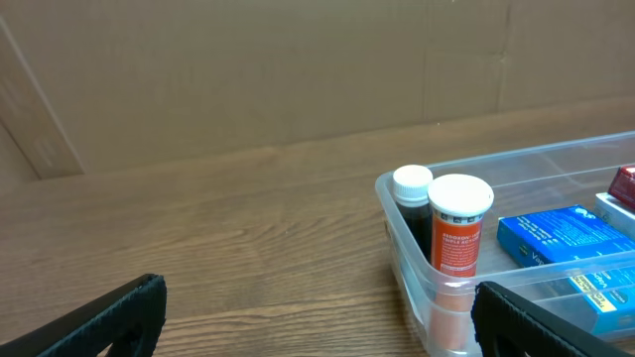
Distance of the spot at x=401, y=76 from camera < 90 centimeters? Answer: yes
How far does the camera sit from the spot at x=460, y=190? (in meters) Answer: That's 0.176 meters.
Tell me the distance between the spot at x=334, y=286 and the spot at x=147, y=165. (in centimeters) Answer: approx 48.3 centimeters
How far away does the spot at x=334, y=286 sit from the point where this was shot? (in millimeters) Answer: Roughly 306 millimeters.
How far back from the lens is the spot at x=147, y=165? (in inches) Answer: Depth: 24.3 inches.
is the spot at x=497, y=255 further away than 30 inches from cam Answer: no
